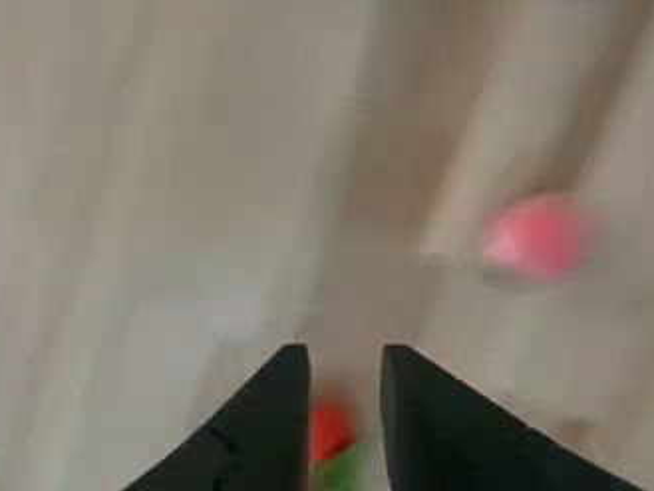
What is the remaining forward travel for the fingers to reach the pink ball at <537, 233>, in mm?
111

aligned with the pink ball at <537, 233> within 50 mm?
nope

